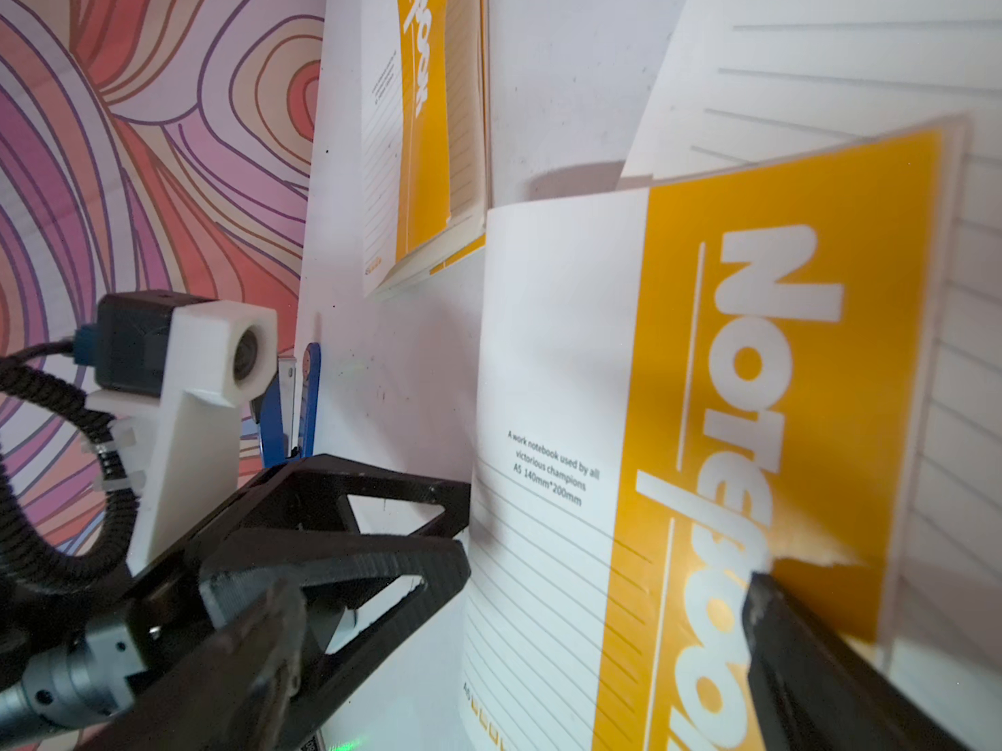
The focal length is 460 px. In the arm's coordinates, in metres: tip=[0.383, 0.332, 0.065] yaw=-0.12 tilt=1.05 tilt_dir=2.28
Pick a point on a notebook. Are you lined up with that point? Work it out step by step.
Notebook: pixel (838, 37)
Going straight down, the gripper lands at: (668, 563)
Gap right in the image: about 0.052 m
Gap up in the image: about 0.110 m
Image right, in the arm's axes = (cos(yaw), sin(yaw)) = (cos(-0.12), sin(-0.12)) = (0.993, -0.120)
Image up, in the arm's axes = (-sin(yaw), cos(yaw)) = (0.120, 0.993)
Move = gap right * image right + gap up * image up = 0.052 * (0.993, -0.120) + 0.110 * (0.120, 0.993) = (0.065, 0.103) m
Goal = tip + move = (0.383, 0.332) + (0.065, 0.103) = (0.448, 0.435) m
Distance to move = sqrt(0.065^2 + 0.103^2) = 0.122 m
Lined up (within 0.02 m)? 0.122 >= 0.02, so no
